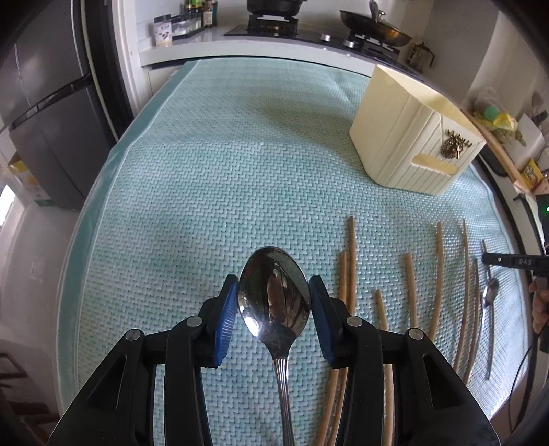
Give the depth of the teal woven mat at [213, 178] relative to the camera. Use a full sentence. The distance from the camera to the teal woven mat at [213, 178] is 22.2 centimetres.
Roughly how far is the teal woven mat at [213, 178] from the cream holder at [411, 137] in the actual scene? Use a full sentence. The distance from the teal woven mat at [213, 178] to the cream holder at [411, 137] is 22.1 centimetres.
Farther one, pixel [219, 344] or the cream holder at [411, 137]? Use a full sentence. As for pixel [219, 344] and the cream holder at [411, 137], the farther away is the cream holder at [411, 137].
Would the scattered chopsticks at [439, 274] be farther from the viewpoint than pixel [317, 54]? Nope.
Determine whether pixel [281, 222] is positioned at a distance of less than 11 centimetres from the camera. Nope.
